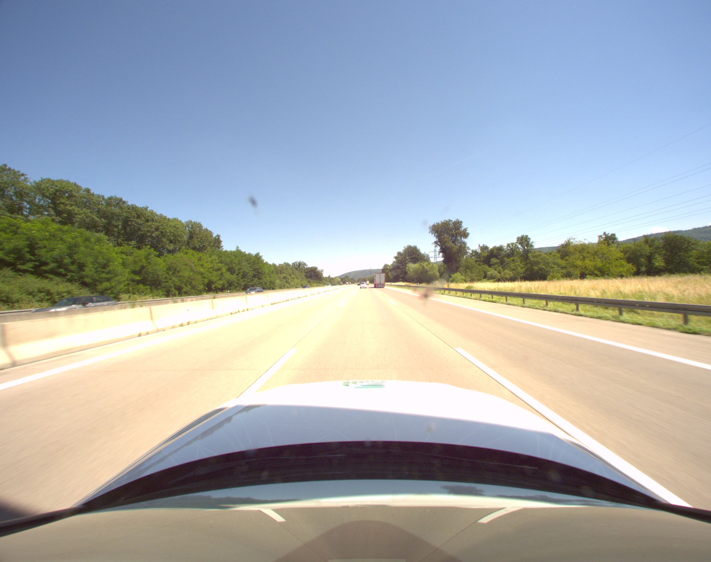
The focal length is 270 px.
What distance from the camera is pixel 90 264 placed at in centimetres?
3005

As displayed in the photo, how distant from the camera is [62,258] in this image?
96.8ft

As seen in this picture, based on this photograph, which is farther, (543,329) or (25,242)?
(25,242)

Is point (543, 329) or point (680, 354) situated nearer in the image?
point (680, 354)

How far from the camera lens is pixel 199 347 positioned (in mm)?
6453

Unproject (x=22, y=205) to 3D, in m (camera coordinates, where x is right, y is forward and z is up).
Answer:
(-78.69, 62.01, 16.90)

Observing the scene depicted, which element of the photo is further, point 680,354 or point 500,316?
point 500,316

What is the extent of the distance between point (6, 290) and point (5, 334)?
2769cm

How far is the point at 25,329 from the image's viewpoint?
18.1ft

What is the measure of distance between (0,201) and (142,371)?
8072 centimetres

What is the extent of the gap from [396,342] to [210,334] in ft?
18.6

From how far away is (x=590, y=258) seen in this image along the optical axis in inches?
1910

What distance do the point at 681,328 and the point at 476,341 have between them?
628cm

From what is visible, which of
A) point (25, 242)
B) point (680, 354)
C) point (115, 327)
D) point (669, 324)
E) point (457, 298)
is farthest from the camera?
point (25, 242)

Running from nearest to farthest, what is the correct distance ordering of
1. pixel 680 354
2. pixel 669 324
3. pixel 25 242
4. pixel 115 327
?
pixel 680 354, pixel 115 327, pixel 669 324, pixel 25 242

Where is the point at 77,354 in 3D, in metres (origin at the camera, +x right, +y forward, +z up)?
(-6.36, 5.99, -1.66)

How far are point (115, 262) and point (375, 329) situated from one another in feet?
126

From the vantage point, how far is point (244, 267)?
2500 inches

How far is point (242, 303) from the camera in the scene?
49.6 feet

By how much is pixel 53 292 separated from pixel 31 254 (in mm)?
8229

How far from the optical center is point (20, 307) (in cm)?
2245

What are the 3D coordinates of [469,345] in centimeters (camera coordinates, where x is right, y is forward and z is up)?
(253, 616, -152)

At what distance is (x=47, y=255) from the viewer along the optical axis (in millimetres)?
28995
